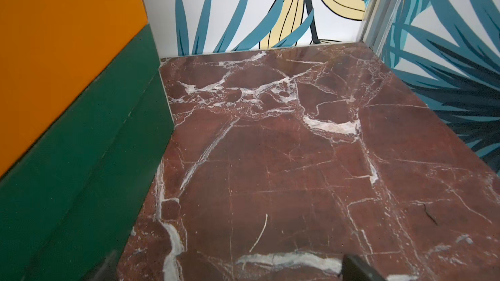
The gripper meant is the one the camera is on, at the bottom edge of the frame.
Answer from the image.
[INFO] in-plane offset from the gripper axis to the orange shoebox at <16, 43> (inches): left by 3.5, up by 3.1
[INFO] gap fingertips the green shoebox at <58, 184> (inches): 3.9
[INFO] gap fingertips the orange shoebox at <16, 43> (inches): 4.9
